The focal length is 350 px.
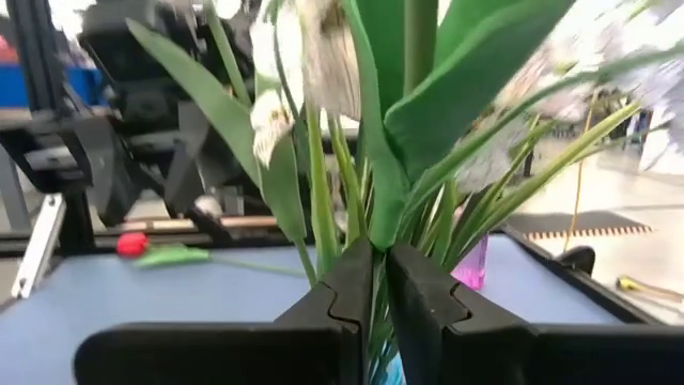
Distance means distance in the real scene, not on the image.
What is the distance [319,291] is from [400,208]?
0.039 m

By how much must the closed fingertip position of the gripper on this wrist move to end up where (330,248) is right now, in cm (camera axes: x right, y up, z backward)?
(-1.6, 0.0, -1.0)

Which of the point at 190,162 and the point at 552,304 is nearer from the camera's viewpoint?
the point at 190,162

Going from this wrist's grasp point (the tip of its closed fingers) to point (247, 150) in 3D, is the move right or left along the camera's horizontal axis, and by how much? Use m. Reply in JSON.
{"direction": "left", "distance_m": 0.051}

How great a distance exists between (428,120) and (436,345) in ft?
0.165

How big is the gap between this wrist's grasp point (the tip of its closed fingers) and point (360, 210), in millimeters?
15

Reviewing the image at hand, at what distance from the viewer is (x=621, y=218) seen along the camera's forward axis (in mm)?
3204

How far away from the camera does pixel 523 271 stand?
52.2 centimetres

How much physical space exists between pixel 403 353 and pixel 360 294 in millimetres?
33

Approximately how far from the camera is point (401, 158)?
0.093m

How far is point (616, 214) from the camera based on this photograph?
10.812 feet

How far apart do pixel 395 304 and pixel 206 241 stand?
0.534m

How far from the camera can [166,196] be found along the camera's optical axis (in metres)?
0.180

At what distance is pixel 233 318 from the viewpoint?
40.0 centimetres

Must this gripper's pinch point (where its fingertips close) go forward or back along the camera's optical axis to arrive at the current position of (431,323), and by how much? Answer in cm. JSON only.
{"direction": "back", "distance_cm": 4.2}

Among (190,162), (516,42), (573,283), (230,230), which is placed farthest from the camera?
(230,230)

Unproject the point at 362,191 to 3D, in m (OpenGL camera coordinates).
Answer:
(0.005, 0.001, -0.112)

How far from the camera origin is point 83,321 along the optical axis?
0.385 meters

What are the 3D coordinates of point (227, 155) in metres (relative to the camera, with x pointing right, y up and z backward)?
(-0.082, 0.026, -0.238)

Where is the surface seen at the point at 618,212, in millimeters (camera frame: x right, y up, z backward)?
(2670, -184, -3364)

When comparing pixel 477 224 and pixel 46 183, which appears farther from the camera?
pixel 46 183

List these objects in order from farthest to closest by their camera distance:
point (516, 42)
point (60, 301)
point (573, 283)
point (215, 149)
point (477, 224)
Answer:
point (573, 283), point (60, 301), point (215, 149), point (477, 224), point (516, 42)

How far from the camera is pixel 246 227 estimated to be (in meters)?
0.618

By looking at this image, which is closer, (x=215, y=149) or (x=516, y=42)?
(x=516, y=42)

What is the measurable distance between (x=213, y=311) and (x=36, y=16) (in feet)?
1.458

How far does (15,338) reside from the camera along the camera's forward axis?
1.175ft

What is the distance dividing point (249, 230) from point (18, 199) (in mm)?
2167
